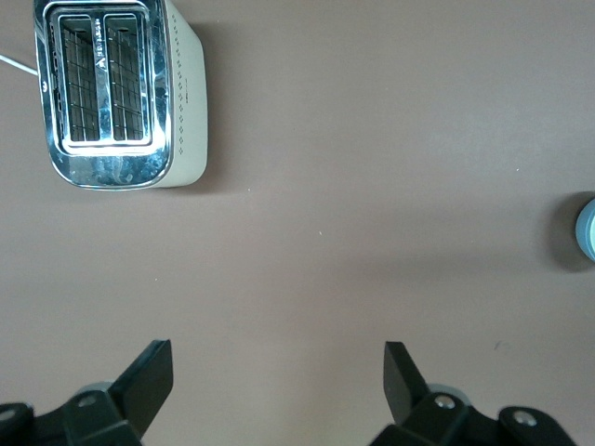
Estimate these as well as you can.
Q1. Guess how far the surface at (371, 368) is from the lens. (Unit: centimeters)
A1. 64.5 centimeters

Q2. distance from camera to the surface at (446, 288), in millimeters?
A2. 623 millimeters

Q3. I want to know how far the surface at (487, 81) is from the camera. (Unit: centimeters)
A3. 57.6 centimeters

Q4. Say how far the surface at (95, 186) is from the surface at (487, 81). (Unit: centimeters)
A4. 59.7 centimeters

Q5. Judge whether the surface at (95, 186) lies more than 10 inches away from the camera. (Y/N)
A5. Y

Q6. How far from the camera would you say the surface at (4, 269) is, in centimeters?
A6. 63.0 centimeters

